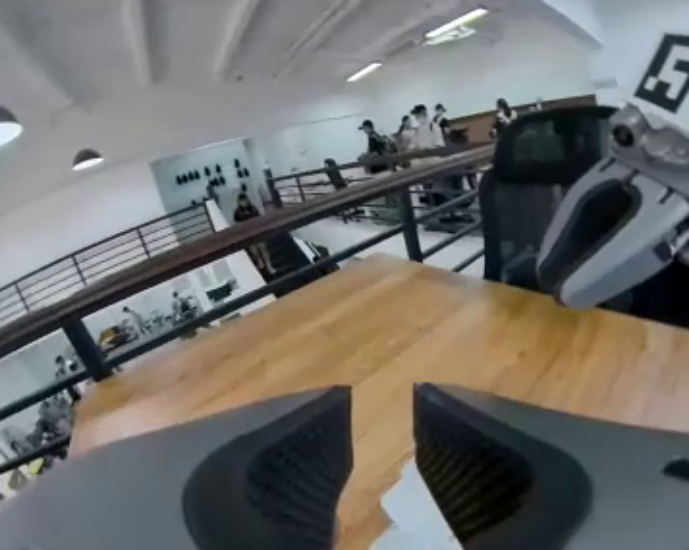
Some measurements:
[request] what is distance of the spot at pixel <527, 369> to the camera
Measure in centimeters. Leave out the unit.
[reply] 38.2
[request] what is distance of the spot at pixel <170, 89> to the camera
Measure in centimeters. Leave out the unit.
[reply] 525.1
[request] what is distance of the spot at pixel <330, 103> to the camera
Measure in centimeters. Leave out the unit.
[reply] 653.9
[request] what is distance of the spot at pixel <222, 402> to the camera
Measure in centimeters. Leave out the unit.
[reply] 50.0
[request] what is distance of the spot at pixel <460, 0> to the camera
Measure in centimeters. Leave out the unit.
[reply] 355.8
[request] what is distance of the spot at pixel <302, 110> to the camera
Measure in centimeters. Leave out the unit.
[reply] 639.5
